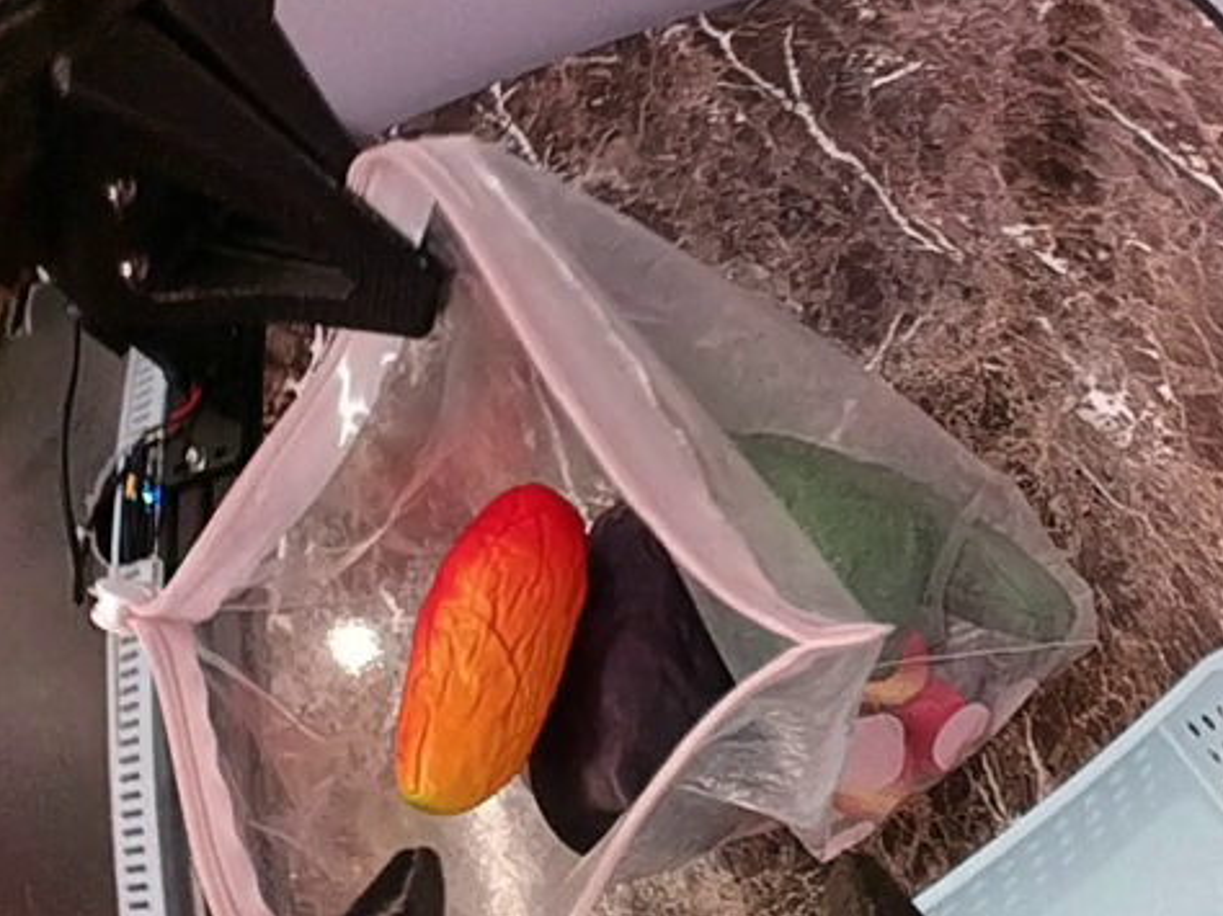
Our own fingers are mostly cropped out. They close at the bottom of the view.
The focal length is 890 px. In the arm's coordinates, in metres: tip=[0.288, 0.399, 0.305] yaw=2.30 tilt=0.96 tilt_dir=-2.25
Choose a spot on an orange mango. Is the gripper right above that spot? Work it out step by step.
Orange mango: pixel (504, 605)
Where the gripper would land: (787, 884)
Offset right in the image: about -0.059 m
Offset up in the image: about 0.073 m
Image right, in the arm's axes = (cos(yaw), sin(yaw)) = (cos(2.30), sin(2.30)) = (-0.666, 0.746)
Image up, in the arm's axes = (-sin(yaw), cos(yaw)) = (-0.746, -0.666)
Move = offset right * image right + offset up * image up = -0.059 * (-0.666, 0.746) + 0.073 * (-0.746, -0.666) = (-0.015, -0.093) m
Goal = tip + move = (0.288, 0.399) + (-0.015, -0.093) = (0.273, 0.306) m
Length of the move = sqrt((-0.015)^2 + (-0.093)^2) = 0.094 m
Lined up (within 0.02 m)? 0.094 >= 0.02, so no
